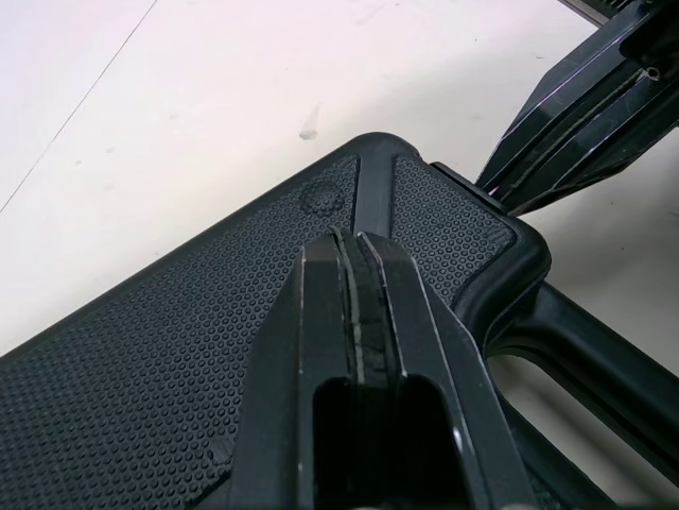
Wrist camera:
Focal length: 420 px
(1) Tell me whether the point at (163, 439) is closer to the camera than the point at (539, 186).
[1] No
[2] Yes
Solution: 2
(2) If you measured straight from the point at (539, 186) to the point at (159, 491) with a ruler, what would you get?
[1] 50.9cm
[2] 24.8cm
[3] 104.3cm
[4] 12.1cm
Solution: 4
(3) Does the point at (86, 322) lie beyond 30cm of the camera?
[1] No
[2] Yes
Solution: 1
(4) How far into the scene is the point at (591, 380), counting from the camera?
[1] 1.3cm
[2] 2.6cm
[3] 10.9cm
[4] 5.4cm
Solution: 3
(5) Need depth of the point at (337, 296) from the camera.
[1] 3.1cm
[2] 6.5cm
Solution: 2
